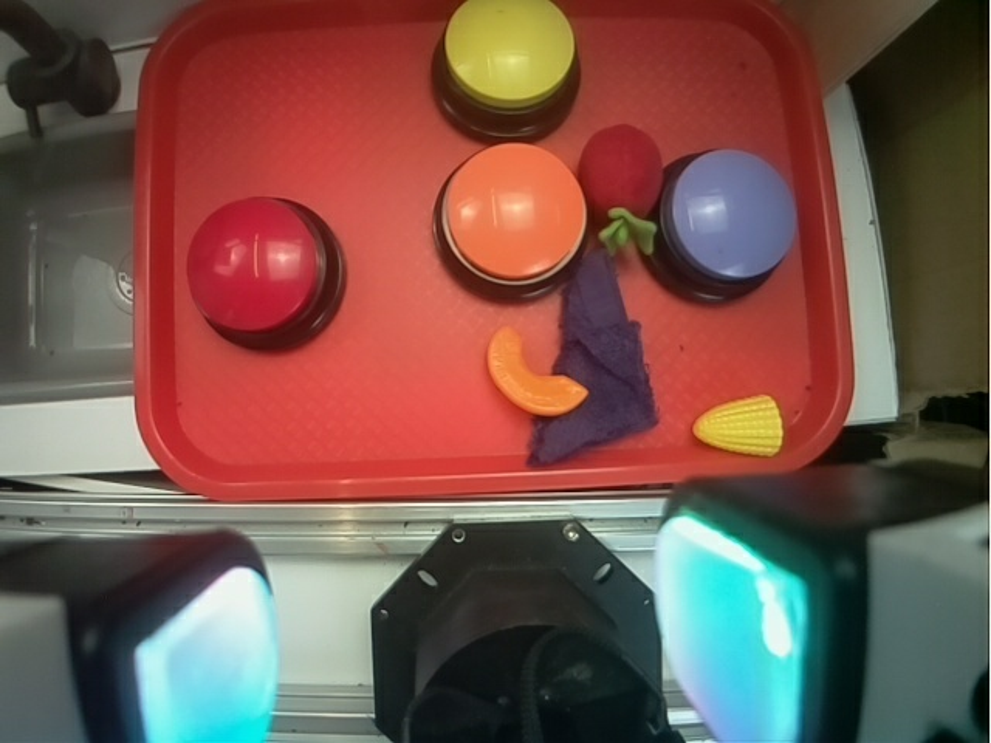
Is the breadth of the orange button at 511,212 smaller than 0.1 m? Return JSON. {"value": true}
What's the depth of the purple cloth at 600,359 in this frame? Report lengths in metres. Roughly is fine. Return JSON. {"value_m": 0.27}
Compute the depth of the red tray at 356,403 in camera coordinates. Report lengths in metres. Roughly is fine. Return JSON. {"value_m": 0.29}
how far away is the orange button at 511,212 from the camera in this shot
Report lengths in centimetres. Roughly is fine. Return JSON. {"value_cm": 26}
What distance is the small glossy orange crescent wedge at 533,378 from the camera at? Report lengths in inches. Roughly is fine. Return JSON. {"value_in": 11}
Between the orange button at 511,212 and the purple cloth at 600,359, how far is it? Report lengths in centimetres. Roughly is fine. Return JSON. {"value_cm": 9}
